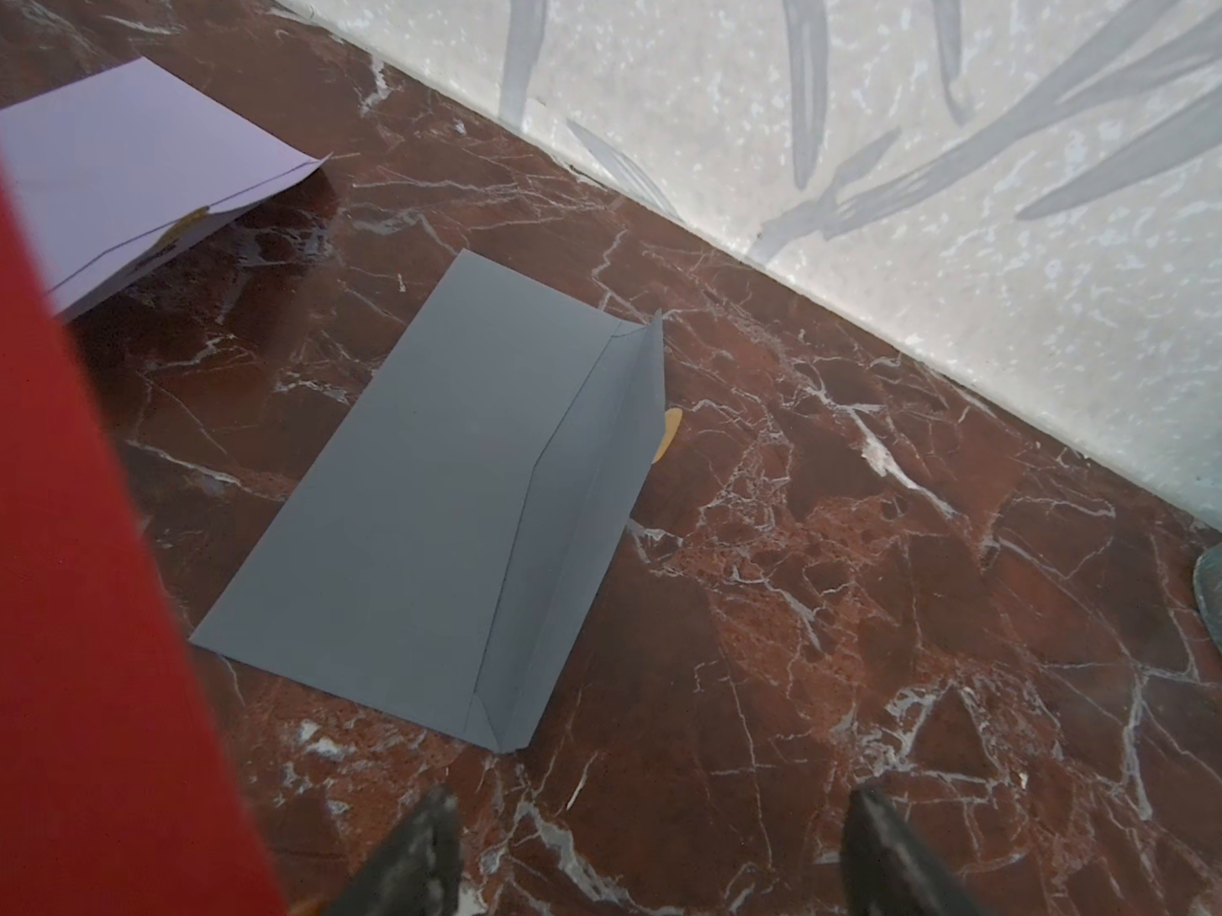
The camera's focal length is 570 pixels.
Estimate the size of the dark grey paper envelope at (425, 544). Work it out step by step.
Physical span ≈ 21.5 cm
Opposite edges: (355, 701), (541, 285)
Apparent span = √((541 - 355)² + (701 - 285)²) = 456 px
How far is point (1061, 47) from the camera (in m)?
0.30
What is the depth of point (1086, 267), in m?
0.37
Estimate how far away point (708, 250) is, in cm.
38.7
